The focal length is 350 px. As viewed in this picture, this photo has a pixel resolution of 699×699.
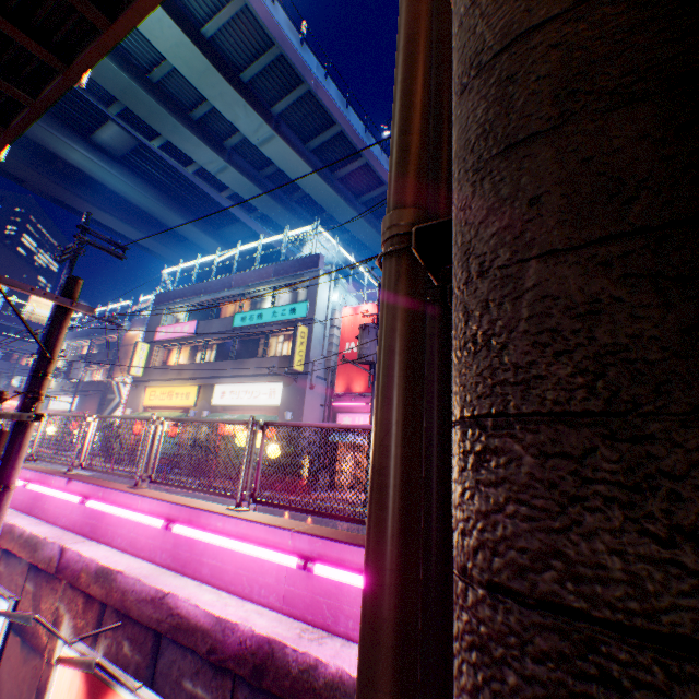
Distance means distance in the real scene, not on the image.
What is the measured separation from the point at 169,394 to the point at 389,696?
25685mm

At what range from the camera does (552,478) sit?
29.8 inches

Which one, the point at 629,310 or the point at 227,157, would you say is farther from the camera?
the point at 227,157

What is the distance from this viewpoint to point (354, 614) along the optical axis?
11.1 feet

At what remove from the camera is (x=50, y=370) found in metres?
4.55

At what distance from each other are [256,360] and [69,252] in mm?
9750

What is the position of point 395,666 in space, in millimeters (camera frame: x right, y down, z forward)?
(145, 988, 1089)

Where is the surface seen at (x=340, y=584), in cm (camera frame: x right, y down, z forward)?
(-9, 239, 355)

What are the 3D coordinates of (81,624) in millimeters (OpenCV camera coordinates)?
(-3659, 3749, 4770)

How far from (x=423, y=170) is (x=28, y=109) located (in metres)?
12.1

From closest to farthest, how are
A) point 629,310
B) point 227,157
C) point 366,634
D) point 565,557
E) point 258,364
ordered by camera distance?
point 565,557, point 629,310, point 366,634, point 258,364, point 227,157

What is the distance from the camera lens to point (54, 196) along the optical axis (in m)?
35.2

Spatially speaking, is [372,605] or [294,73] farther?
[294,73]

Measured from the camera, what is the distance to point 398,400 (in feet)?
4.35

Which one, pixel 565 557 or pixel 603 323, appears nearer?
pixel 565 557

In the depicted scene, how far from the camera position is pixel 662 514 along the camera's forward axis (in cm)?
64

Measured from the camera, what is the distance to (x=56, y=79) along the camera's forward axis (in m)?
8.07

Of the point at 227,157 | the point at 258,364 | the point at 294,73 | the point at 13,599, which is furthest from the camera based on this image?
the point at 227,157

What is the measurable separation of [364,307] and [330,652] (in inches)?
677

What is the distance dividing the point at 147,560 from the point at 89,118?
3638 cm

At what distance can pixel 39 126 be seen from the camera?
27.2 metres

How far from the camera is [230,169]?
28.3 m

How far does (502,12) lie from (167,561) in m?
6.24
